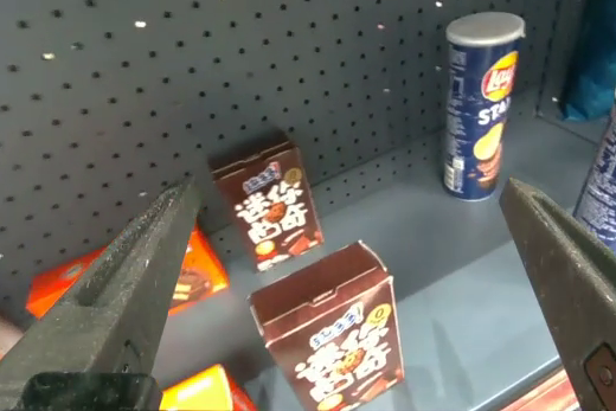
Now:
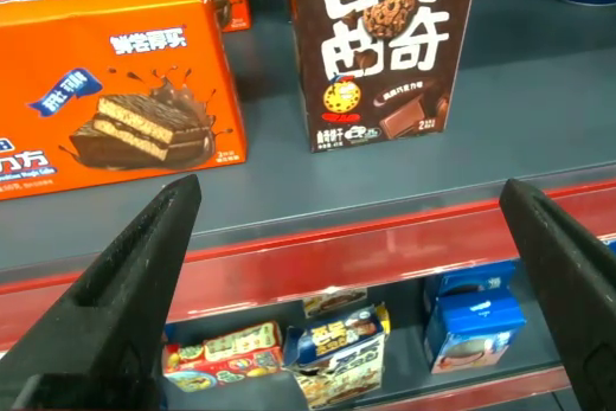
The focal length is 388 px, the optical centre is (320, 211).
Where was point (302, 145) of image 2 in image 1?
out of view
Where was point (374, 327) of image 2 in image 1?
out of view
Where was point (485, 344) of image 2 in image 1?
out of view
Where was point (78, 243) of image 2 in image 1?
out of view
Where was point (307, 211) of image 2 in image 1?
out of view
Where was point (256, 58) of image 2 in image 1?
[242, 324]
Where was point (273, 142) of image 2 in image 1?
out of view
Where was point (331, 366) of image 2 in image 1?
out of view
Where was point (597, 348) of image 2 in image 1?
on the gripper
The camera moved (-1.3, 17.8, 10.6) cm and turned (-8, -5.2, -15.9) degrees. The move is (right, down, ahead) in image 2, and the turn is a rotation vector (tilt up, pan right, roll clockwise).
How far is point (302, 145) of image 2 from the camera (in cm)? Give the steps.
Match in image 1: out of view, so can't triangulate
Depth: about 26.2 cm
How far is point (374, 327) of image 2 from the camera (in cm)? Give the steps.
Match in image 1: out of view, so can't triangulate
Depth: about 45.4 cm
